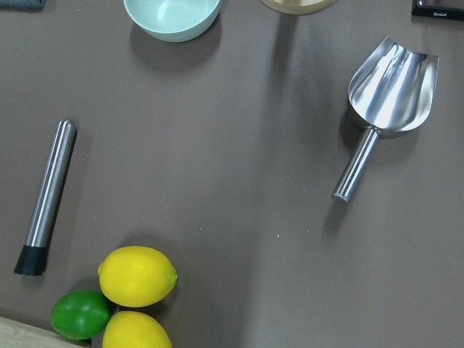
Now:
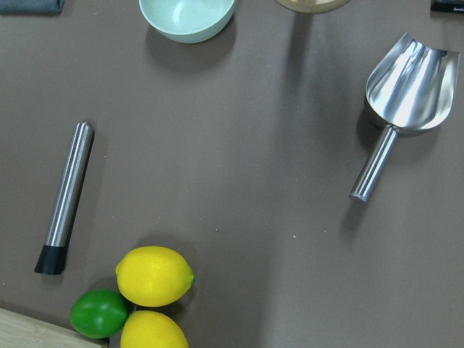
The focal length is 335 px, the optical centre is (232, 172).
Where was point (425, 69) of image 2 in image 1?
[406, 72]
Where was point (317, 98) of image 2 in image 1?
[301, 99]
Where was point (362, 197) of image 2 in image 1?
[344, 197]
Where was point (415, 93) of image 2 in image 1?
[396, 96]
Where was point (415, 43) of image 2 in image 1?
[396, 46]
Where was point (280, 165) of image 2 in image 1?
[264, 165]
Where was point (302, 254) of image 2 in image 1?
[285, 254]
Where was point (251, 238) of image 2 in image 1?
[235, 238]
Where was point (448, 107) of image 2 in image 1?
[427, 109]
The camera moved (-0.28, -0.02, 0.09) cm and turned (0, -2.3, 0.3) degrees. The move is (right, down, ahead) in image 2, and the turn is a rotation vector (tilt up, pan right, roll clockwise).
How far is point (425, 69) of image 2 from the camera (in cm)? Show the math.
Match in image 1: (406, 72)
Lens distortion: small
Corrected for the turn = (406, 72) rotated by (0, 2.3, -0.3) degrees = (423, 69)
Parallax in x = 423 − 425 = -2 px, too small to triangulate
Estimated depth ≈ 41.2 cm
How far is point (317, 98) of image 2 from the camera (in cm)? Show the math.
Match in image 1: (301, 99)
Lens distortion: small
Corrected for the turn = (301, 99) rotated by (0, 2.3, -0.3) degrees = (315, 98)
Parallax in x = 315 − 317 = -2 px, too small to triangulate
Estimated depth ≈ 44.2 cm
